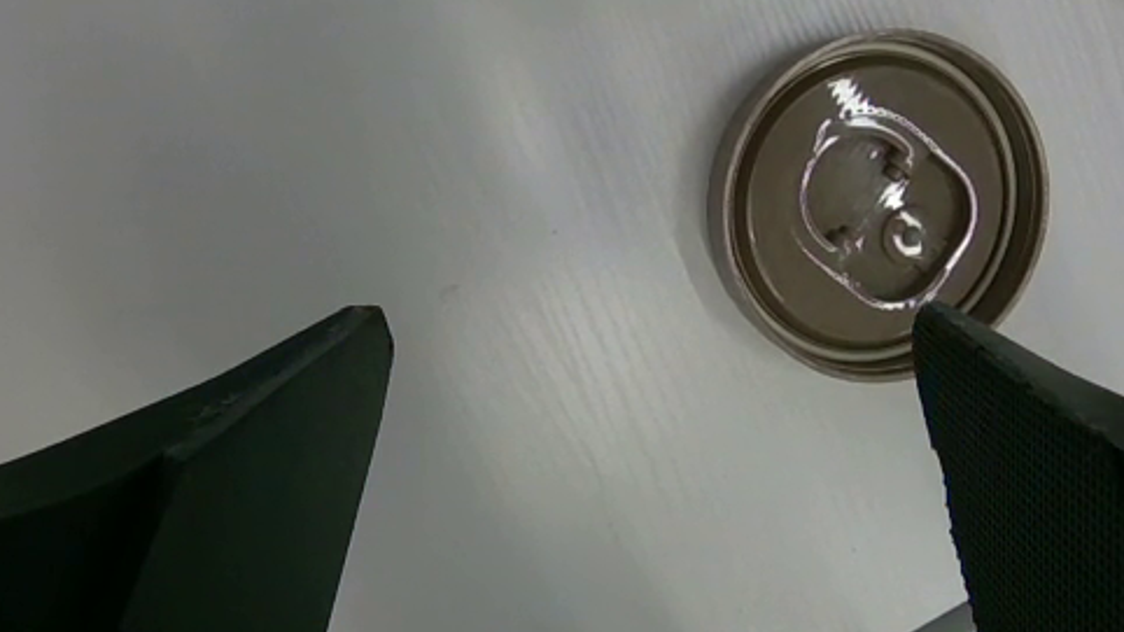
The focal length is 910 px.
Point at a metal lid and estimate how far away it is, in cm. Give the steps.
Location: (882, 187)
Edges: (731, 291), (1026, 112)
Apparent size = √((1026 − 731)² + (291 − 112)²) = 345 px
True size ≈ 11.8 cm
Distance from the camera = focal length × true size / apparent size = 910 × 11.8 / 345 = 31.1 cm
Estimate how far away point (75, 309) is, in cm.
26.2
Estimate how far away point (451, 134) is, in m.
0.279
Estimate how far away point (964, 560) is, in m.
0.126
